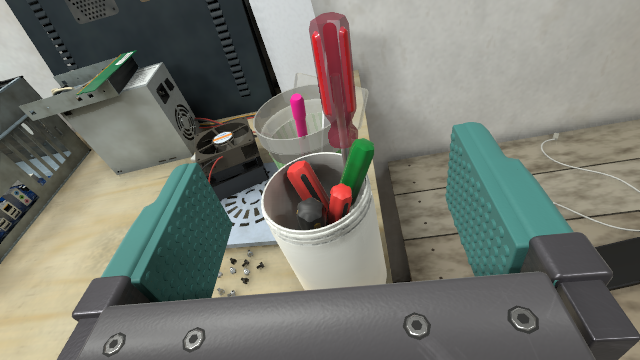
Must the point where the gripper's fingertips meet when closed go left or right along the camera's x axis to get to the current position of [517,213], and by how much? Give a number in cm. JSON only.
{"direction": "right", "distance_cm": 4.6}

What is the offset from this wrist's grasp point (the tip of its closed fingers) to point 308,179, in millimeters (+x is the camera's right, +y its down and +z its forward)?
(-12, -1, 130)

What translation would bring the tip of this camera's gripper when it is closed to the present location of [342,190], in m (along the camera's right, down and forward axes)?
(0.012, 0.006, 0.081)

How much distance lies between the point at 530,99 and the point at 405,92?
0.905 ft

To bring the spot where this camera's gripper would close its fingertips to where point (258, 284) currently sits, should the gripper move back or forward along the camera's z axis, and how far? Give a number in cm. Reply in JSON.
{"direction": "forward", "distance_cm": 22.3}

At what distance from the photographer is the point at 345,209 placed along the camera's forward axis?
0.717 feet

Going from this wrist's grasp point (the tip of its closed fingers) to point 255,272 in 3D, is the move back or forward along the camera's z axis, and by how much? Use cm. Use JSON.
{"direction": "forward", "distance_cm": 23.5}

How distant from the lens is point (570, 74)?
26.18 inches

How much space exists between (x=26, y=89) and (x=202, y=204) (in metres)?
0.678

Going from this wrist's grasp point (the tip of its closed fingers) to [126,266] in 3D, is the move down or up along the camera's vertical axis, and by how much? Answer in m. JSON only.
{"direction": "down", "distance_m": 0.024}

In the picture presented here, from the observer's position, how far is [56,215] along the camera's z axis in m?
0.544

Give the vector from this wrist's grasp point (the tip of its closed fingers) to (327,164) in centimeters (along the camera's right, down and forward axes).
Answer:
(0.4, -1.4, 15.0)

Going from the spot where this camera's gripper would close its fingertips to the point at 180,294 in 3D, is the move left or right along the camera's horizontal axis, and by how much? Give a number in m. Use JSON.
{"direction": "left", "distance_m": 0.048}

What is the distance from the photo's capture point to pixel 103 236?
1.555ft

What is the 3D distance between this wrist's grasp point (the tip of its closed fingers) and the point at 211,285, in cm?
6.0

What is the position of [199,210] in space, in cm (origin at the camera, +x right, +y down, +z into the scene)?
(-4.5, 1.1, 12.1)

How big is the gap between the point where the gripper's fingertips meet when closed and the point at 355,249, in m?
0.123

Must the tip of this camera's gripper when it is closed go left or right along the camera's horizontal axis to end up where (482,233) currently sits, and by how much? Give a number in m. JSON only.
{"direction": "right", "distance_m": 0.045}

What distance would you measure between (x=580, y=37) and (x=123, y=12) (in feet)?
2.739

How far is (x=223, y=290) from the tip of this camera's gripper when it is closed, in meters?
0.276
